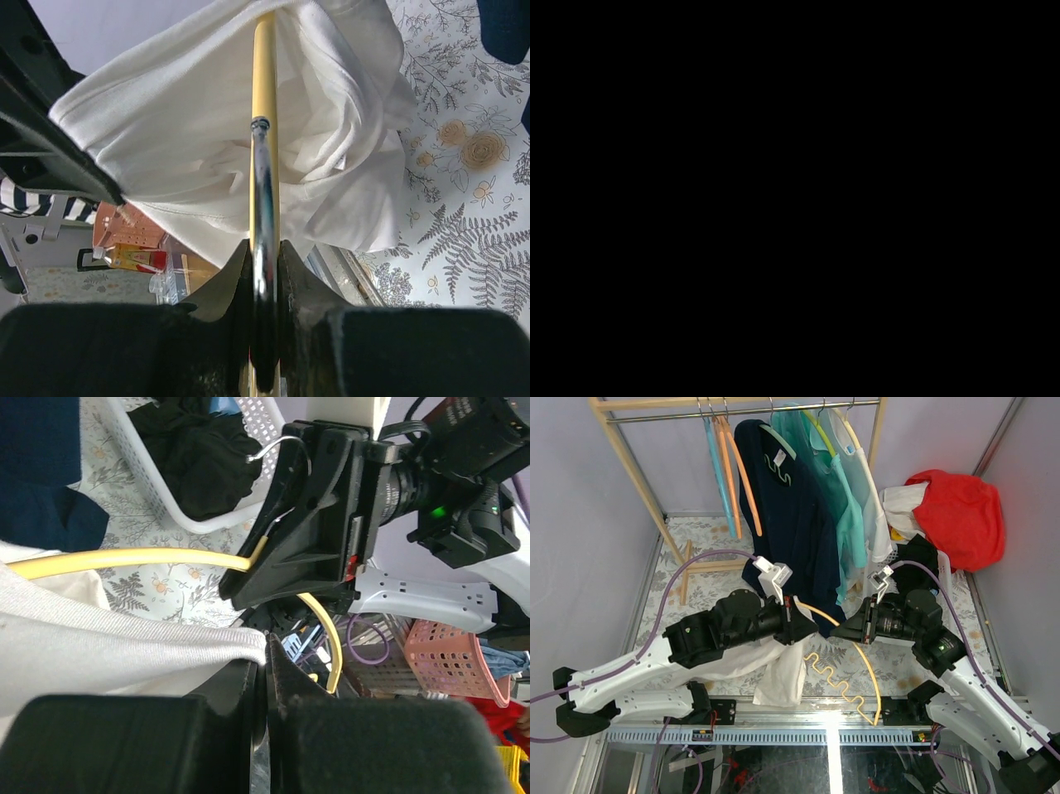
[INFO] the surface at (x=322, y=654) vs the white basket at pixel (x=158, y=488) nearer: The white basket at pixel (x=158, y=488)
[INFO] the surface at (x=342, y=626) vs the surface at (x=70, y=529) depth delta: 298 mm
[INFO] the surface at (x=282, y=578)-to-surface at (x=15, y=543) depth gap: 106 mm
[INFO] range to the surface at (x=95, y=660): 124 mm
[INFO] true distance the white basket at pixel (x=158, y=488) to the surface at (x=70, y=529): 115 mm
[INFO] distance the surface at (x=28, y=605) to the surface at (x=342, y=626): 600 mm
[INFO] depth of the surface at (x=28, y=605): 122 mm
